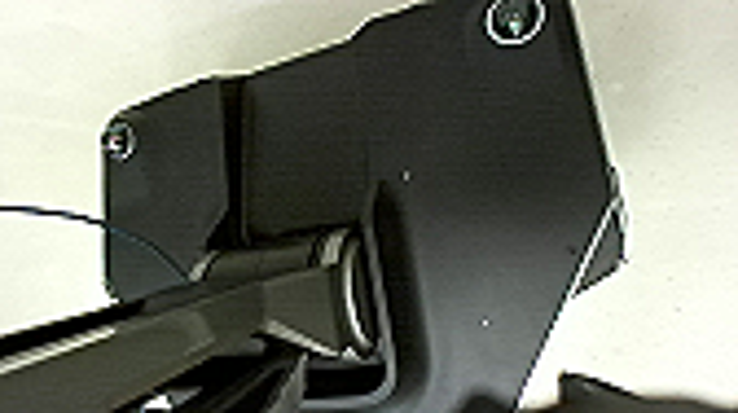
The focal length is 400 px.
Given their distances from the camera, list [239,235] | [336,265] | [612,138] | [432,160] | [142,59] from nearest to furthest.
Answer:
[336,265]
[432,160]
[239,235]
[612,138]
[142,59]

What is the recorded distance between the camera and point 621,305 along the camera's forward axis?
595 millimetres

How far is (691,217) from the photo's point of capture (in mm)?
572

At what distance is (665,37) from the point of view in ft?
1.910

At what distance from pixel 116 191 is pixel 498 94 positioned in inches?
20.80

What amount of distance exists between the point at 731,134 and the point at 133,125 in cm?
84.7

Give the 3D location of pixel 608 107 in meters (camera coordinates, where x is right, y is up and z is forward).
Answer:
(0.367, 0.151, 0.603)

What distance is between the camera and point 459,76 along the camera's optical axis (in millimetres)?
408

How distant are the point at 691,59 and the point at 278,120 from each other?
59.9 cm

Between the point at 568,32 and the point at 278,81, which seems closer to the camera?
the point at 568,32

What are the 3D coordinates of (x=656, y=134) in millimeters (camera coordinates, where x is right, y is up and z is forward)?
(428, 107, 586)

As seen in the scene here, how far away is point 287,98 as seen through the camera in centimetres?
53.4

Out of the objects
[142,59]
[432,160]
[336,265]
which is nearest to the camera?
[336,265]

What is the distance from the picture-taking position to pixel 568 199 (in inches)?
14.53

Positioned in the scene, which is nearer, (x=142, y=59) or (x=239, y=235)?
(x=239, y=235)

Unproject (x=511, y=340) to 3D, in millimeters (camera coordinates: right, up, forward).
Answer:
(132, -124, 363)

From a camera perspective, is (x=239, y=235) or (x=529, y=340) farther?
(x=239, y=235)

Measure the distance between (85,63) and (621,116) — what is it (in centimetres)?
113.8

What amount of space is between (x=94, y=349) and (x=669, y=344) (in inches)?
27.70

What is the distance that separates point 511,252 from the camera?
1.232 ft

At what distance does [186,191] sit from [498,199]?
15.39 inches

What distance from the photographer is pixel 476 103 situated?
401 millimetres

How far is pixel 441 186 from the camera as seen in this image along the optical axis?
40.0cm
